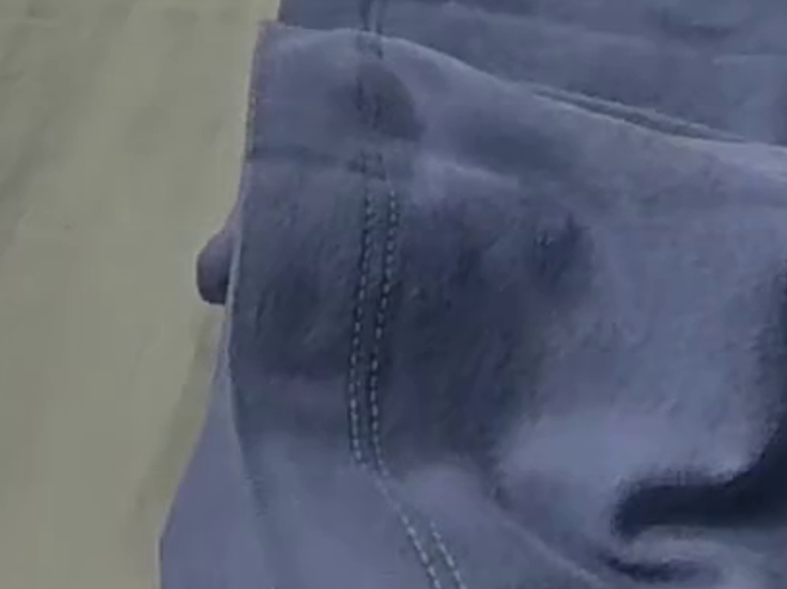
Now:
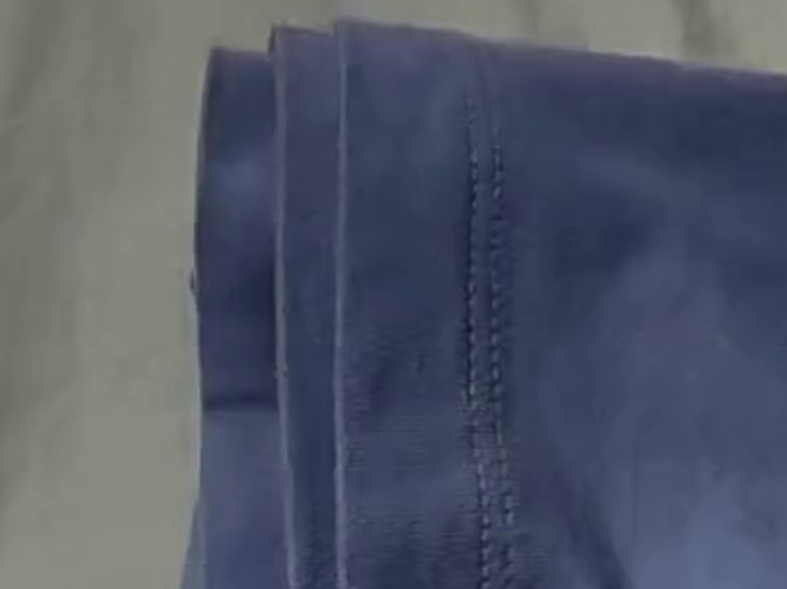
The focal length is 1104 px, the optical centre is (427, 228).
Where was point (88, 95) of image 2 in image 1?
out of view
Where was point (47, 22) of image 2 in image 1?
out of view
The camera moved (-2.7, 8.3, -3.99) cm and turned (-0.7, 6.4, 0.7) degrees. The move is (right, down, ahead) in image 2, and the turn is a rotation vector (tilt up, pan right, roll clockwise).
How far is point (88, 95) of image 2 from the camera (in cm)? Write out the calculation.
In image 1: out of view, so can't triangulate
Estimated depth ≈ 16.6 cm
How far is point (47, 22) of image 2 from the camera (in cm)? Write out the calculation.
In image 1: out of view, so can't triangulate
Estimated depth ≈ 17.4 cm
